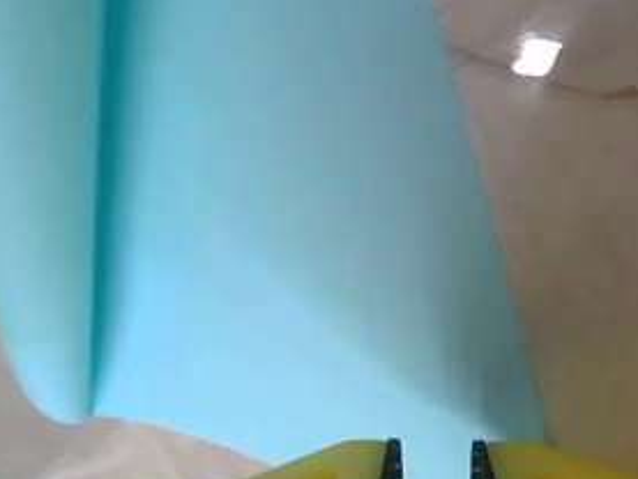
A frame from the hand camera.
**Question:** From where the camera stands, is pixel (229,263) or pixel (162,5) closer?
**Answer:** pixel (162,5)

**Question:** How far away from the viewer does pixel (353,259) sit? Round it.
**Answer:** approximately 9 centimetres

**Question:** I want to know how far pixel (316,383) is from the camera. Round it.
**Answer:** approximately 12 centimetres

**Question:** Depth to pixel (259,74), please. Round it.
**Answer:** approximately 9 centimetres

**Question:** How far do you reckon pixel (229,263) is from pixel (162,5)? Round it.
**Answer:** approximately 4 centimetres

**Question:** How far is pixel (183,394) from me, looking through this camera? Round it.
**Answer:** approximately 15 centimetres

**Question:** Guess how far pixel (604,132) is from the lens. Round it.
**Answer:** approximately 6 centimetres

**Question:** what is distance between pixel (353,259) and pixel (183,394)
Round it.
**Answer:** approximately 6 centimetres

